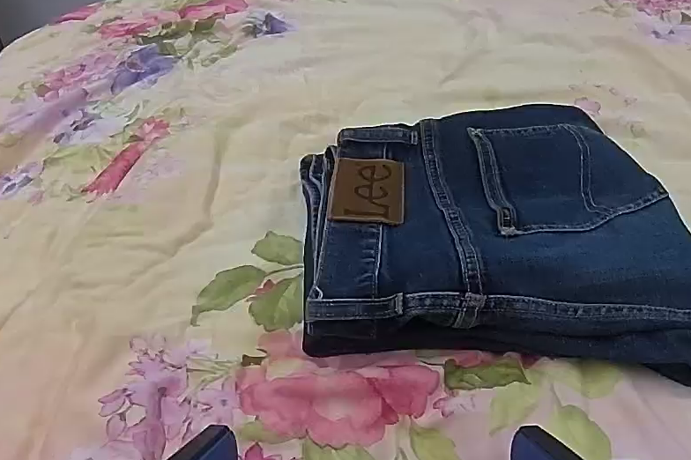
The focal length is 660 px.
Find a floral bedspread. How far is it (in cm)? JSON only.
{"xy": [68, 286], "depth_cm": 46.1}
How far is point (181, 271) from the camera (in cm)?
46.5
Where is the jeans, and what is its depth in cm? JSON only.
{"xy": [533, 239], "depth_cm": 40.0}
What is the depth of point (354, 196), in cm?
46.2
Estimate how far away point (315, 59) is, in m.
0.71
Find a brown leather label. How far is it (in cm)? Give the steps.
Location: (367, 187)
Edge pixels: (330, 188), (403, 193)
Apparent size = √((403 - 330)² + (193 - 188)²) = 73 px
True size ≈ 5.2 cm
Distance = focal length × true size / apparent size = 660 × 5.2 / 73 = 47.0 cm
